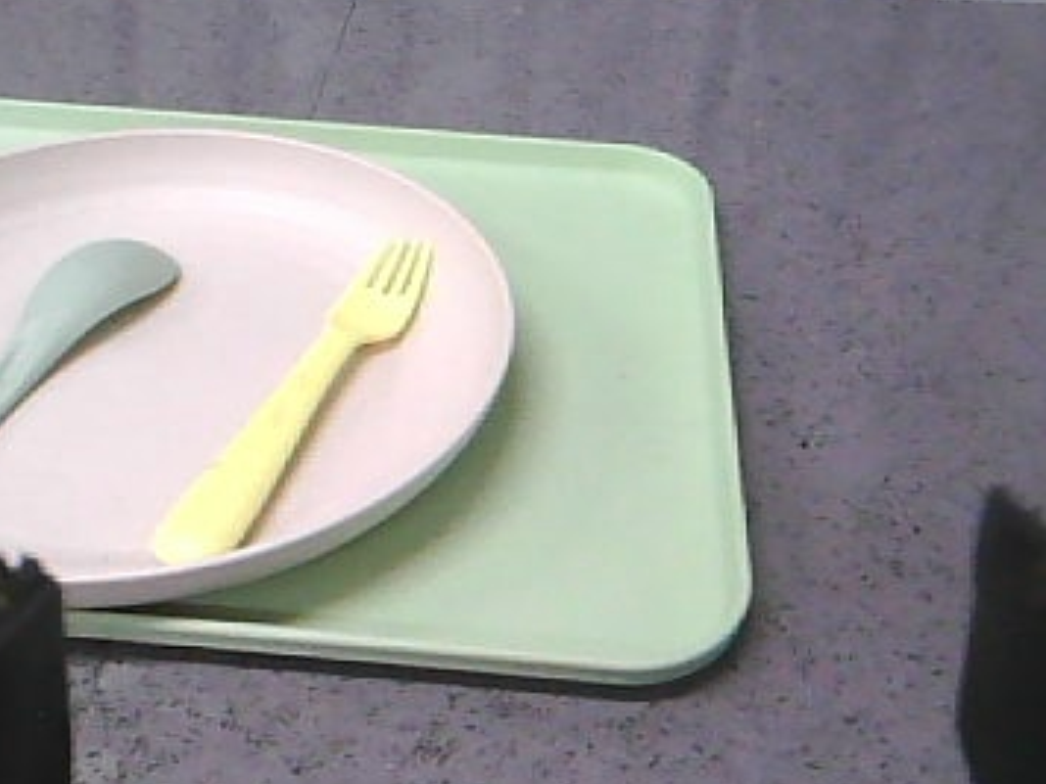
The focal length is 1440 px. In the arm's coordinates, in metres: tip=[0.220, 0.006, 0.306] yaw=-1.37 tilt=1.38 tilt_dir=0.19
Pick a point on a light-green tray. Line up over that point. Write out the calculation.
Light-green tray: pixel (574, 550)
Going straight down, the gripper lands: below the picture
Error right in the picture ≈ 0.023 m
Error up in the picture ≈ 0.216 m
Picture right, in the arm's axes = (cos(yaw), sin(yaw)) = (cos(-1.37), sin(-1.37)) = (0.199, -0.980)
Picture up, in the arm's axes = (-sin(yaw), cos(yaw)) = (0.980, 0.199)
Move = error right · picture right + error up · picture up = 0.023 · (0.199, -0.980) + 0.216 · (0.980, 0.199) = (0.216, 0.020) m
Target = tip + move = (0.220, 0.006) + (0.216, 0.020) = (0.436, 0.026) m
Distance to move = √(0.216² + 0.020²) = 0.217 m
Lined up already (within 0.02 m)? 0.217 ≥ 0.02, so no
